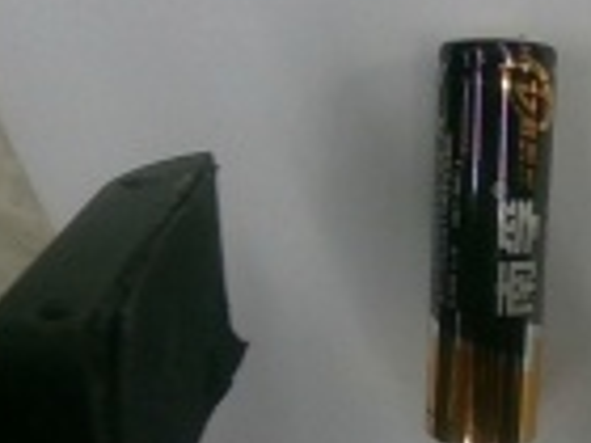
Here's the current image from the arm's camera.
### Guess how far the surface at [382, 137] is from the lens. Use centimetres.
12.1 centimetres

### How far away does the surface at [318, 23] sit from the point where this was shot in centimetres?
12.2 centimetres

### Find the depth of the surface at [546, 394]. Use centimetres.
12.0 centimetres

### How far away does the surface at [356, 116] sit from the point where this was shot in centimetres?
12.2 centimetres

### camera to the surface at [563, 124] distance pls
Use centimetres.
11.5 centimetres

